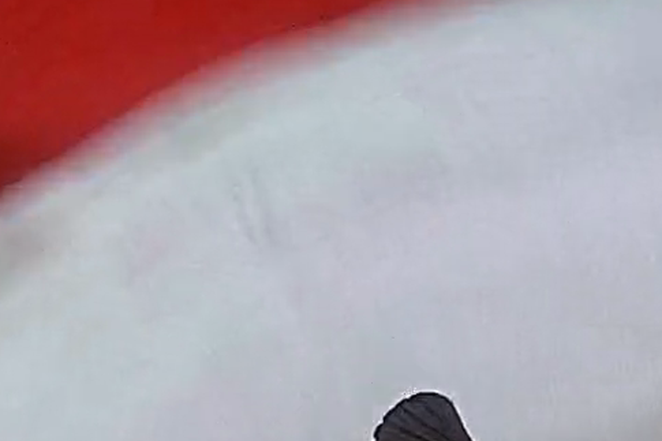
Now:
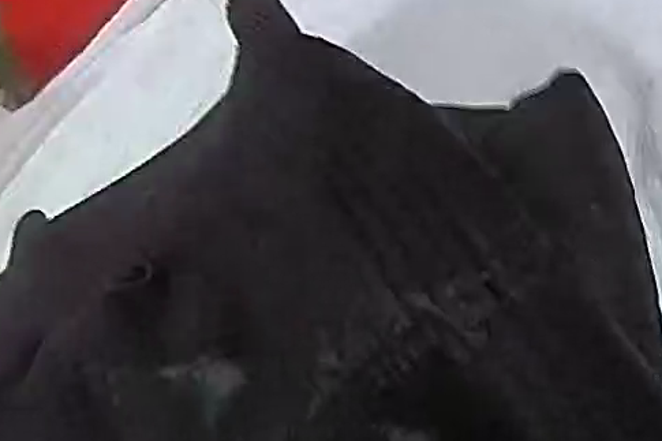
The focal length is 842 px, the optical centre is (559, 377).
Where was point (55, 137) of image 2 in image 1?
[13, 302]
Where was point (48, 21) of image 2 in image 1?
[25, 117]
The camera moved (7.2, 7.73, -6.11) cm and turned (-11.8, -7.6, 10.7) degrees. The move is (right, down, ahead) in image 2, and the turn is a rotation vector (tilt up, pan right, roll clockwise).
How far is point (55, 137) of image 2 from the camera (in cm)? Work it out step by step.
In image 1: (13, 302)
Lens distortion: too large to triangulate
Depth by eye ≈ 42.5 cm
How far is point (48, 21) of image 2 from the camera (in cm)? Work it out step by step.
In image 1: (25, 117)
Lens distortion: too large to triangulate
Depth by eye ≈ 55.9 cm
